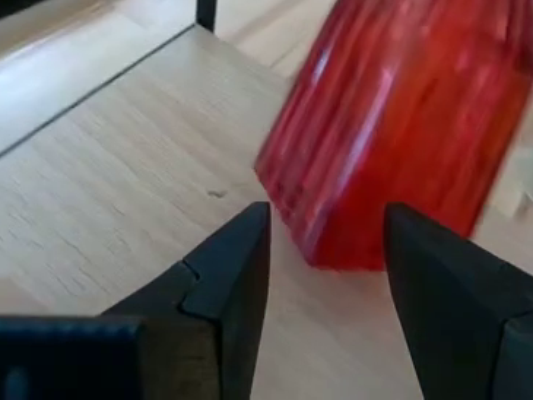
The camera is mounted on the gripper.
[request] up or down in the cam view to aim at the red vase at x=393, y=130
A) down
B) up
[reply] B) up
[request] is the red vase more right than the gripper fingers
A) No
B) Yes
[reply] B) Yes
[request] Going 3 centimetres along the direction the fingers point: short of the red vase still?
A) No
B) Yes
[reply] A) No
